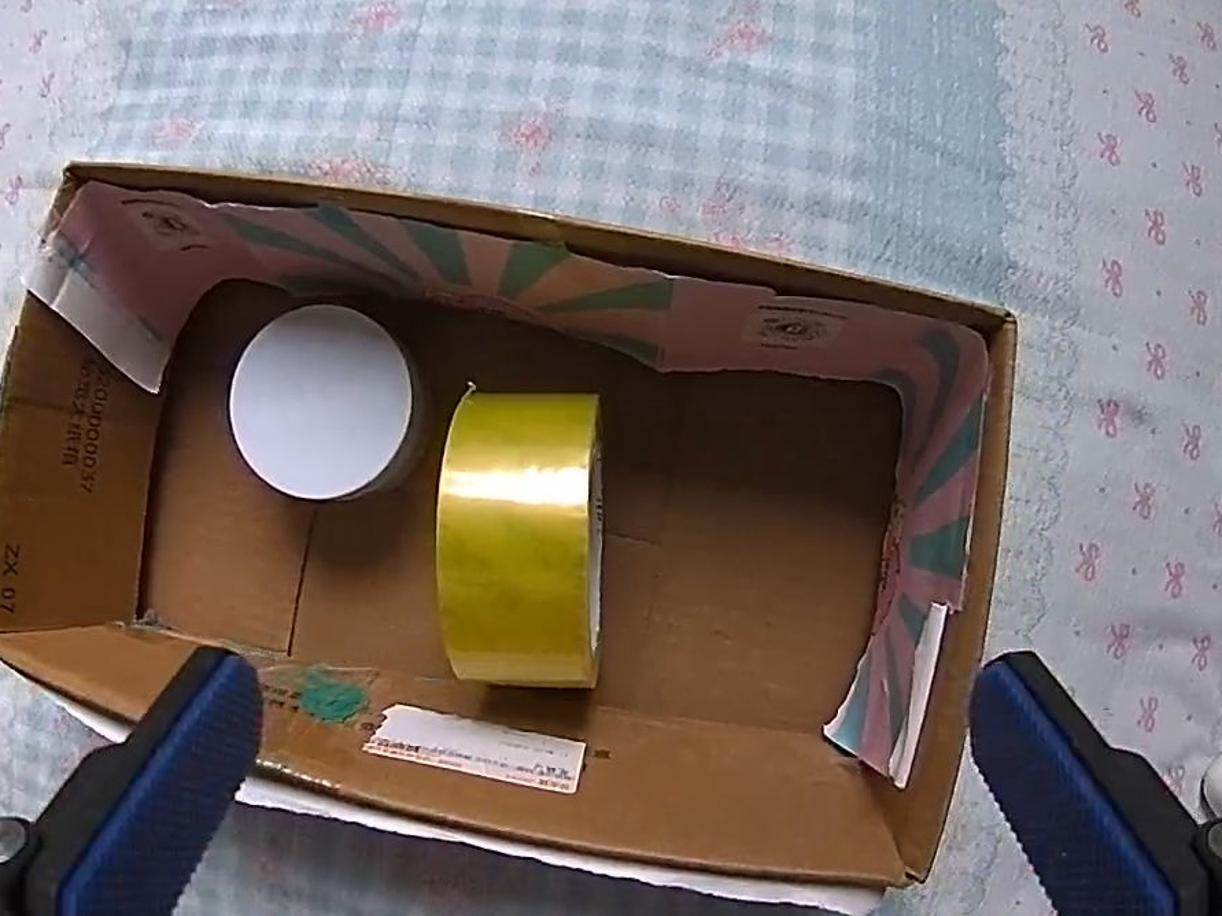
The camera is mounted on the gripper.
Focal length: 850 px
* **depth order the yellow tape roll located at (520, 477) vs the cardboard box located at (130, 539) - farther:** The cardboard box
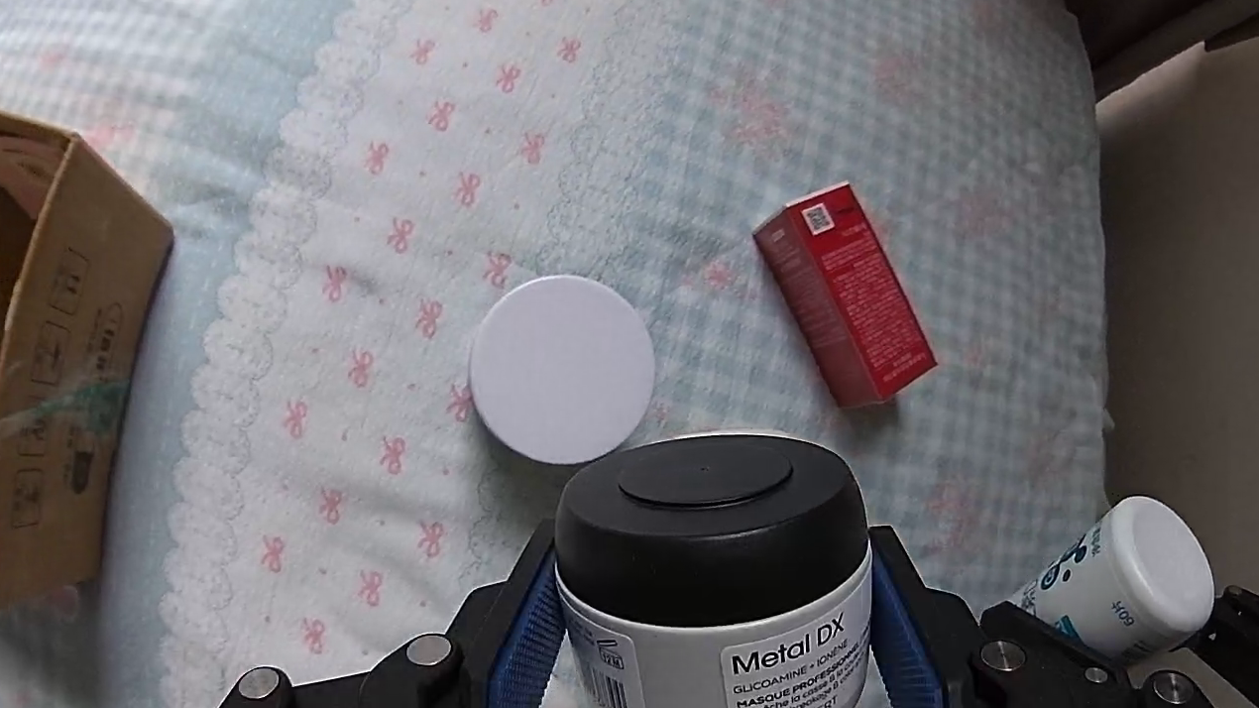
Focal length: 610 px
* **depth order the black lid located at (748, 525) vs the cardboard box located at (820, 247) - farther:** The cardboard box
